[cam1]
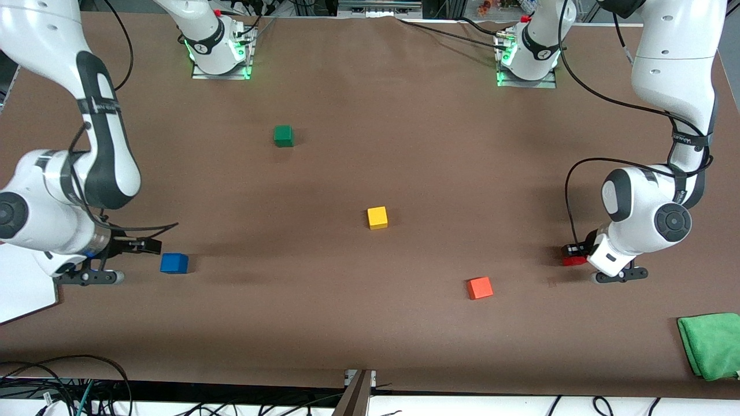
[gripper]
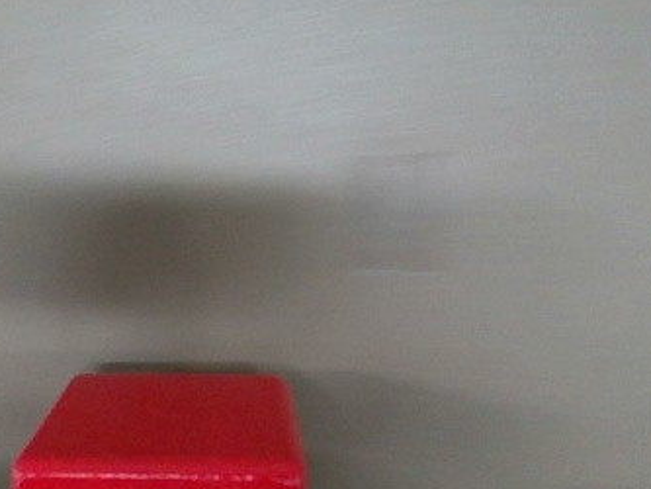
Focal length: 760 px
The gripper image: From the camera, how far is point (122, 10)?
~16.2 centimeters

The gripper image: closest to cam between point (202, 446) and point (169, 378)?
point (202, 446)

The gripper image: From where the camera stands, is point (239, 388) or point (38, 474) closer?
point (38, 474)

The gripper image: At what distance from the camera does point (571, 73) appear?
~17.9 centimeters

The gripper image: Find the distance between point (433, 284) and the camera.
~18.2 centimeters

